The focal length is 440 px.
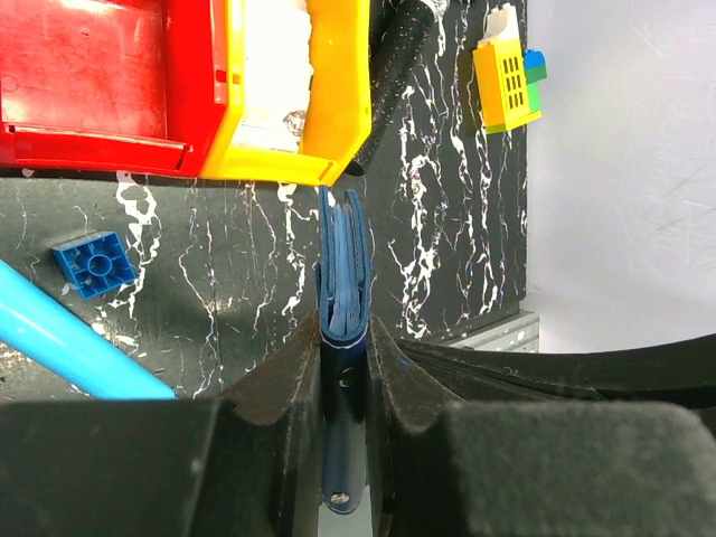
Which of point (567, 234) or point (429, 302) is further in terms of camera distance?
point (567, 234)

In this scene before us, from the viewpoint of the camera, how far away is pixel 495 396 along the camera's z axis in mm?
128

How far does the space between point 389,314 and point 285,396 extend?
42.2 cm

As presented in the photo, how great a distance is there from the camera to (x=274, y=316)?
39.6 cm

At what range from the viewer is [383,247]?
1.573 feet

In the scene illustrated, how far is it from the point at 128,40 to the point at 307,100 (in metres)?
0.14

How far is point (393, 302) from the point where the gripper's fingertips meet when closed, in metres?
0.35

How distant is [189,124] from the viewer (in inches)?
11.46

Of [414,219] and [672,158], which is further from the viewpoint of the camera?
[672,158]

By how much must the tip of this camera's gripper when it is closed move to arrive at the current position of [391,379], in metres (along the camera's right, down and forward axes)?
(0.010, 0.003, -0.061)

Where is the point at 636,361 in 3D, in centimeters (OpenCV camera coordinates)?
(7.7, 2.4, 11.6)

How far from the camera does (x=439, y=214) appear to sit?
1.765 ft

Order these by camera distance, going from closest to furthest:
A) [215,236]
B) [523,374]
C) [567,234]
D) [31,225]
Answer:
1. [523,374]
2. [31,225]
3. [215,236]
4. [567,234]

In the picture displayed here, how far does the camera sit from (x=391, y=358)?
0.10m

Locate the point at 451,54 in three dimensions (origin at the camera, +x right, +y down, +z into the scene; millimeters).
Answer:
(123, -264, 528)

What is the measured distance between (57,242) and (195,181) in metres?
0.10

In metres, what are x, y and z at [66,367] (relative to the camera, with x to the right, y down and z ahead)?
(-0.171, 0.058, 0.262)

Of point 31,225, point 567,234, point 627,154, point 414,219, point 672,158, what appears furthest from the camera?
point 567,234

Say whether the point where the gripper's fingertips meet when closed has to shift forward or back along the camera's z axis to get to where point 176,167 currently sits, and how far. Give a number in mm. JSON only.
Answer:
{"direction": "forward", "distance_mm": 144}

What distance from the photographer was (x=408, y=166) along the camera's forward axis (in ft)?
1.62

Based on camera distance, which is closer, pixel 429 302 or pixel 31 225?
pixel 31 225

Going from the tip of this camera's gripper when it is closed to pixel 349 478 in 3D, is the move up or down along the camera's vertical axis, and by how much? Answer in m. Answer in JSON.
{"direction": "down", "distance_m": 0.045}

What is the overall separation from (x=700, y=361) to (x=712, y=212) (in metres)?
0.56

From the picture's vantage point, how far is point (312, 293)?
0.42m

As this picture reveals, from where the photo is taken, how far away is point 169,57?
0.30 m

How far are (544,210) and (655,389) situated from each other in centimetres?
62.7

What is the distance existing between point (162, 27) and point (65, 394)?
0.863ft
